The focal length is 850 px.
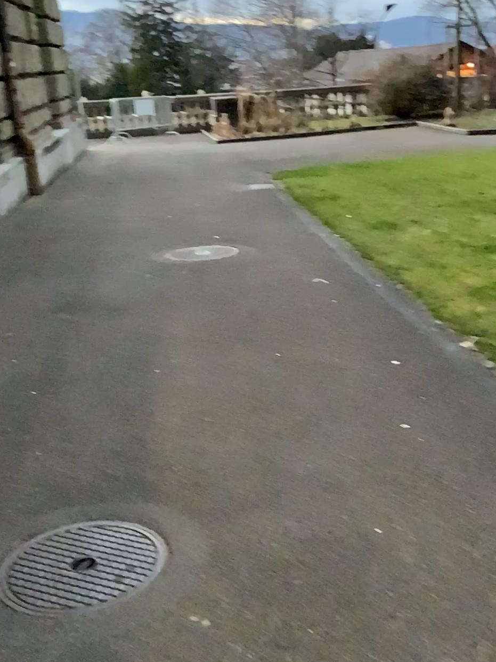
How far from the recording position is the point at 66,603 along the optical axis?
8.56 feet

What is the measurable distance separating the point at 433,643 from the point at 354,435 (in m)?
1.37

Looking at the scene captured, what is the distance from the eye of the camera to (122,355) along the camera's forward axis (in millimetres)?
4778

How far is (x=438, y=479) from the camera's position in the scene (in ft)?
10.4

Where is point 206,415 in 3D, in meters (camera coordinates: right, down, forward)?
(-0.19, 0.38, 3.90)

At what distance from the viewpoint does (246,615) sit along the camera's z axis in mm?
2473

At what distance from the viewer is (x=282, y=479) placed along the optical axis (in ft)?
10.7

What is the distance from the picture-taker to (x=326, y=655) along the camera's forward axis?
2273 mm

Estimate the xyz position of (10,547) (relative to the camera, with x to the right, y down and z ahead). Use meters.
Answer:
(-0.79, 0.72, 2.92)

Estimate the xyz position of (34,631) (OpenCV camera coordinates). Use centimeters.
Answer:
(-60, 85, 248)

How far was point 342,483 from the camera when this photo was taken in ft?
10.5

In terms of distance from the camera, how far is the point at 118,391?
425cm

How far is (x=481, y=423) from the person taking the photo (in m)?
3.62
